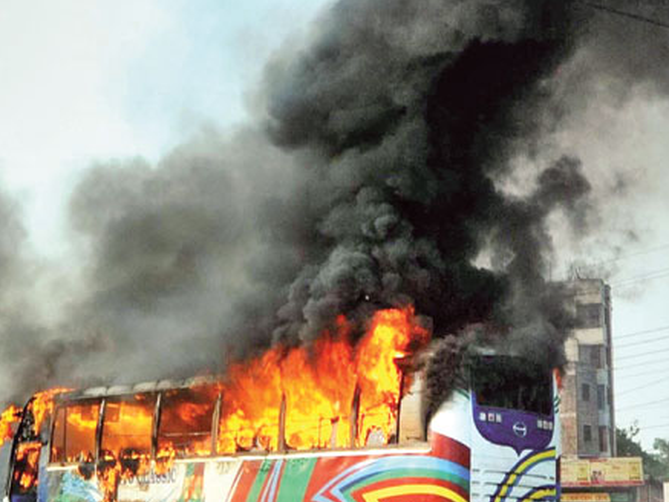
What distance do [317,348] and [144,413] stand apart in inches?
149

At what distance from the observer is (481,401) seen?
17.0m

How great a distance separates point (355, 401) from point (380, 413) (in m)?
0.61

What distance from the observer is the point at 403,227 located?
62.6ft

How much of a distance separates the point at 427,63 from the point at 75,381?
10.3m

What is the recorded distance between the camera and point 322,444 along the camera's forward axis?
18.0 meters

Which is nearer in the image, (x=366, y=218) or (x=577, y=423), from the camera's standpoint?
(x=366, y=218)

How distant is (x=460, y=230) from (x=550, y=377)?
119 inches

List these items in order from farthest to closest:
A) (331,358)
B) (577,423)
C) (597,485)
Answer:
(577,423), (597,485), (331,358)

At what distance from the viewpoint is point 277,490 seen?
1838cm

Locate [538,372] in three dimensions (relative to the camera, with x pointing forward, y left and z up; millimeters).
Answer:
(18036, -3104, -1858)

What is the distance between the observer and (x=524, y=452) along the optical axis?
690 inches

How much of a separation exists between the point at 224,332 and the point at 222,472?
255 cm

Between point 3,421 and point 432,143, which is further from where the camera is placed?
point 3,421

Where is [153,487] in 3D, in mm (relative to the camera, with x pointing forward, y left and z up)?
(20529, 3178, -4162)

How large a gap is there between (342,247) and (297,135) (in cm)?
279

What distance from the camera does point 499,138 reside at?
2028cm

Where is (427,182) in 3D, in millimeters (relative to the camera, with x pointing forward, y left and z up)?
(19319, -1525, 1114)

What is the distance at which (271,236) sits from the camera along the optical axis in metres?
20.9

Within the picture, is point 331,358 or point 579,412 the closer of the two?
point 331,358

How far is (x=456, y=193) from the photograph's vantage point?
19.7 meters

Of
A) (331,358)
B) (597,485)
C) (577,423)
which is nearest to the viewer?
(331,358)

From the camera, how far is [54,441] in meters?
23.0
